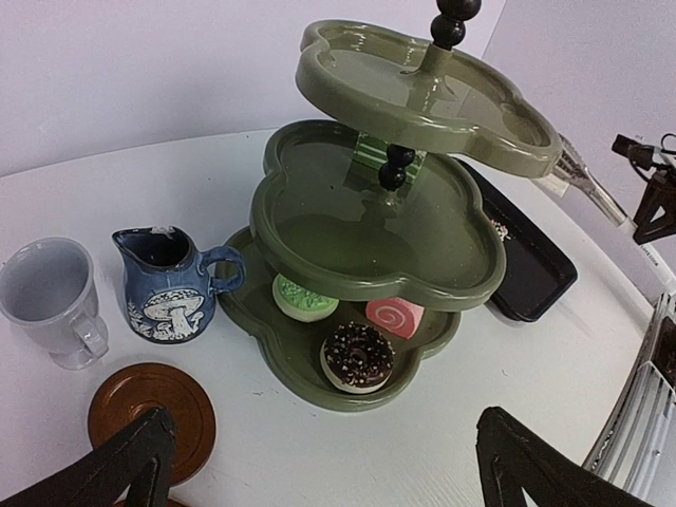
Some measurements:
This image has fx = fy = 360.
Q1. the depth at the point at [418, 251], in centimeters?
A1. Seen from the camera, the point at [418, 251] lies at a depth of 28 cm.

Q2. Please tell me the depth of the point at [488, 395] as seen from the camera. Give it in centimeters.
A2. From where the picture was taken, the point at [488, 395] is about 35 cm away.

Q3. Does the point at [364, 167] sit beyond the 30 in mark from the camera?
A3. No

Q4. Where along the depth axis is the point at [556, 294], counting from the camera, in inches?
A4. Along the camera's viewing axis, the point at [556, 294] is 19 in out.

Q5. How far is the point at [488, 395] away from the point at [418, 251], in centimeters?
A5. The vector from the point at [488, 395] to the point at [418, 251] has a length of 20 cm.

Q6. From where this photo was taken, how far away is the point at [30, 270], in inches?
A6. In camera coordinates, the point at [30, 270] has a depth of 9 in.

